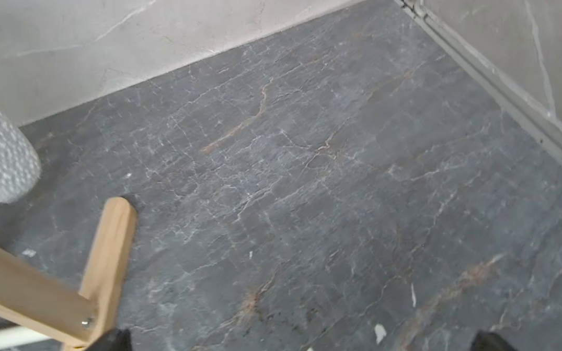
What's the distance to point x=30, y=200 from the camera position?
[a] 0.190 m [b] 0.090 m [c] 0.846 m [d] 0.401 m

[d] 0.401 m

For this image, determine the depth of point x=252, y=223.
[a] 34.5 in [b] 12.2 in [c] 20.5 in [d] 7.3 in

[b] 12.2 in

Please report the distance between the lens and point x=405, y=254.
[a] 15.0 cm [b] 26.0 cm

[b] 26.0 cm

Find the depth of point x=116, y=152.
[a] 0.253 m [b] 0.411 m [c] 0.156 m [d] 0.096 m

[b] 0.411 m

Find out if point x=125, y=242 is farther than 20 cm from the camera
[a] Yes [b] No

[a] Yes

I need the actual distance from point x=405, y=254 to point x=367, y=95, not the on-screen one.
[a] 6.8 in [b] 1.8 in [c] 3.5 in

[a] 6.8 in

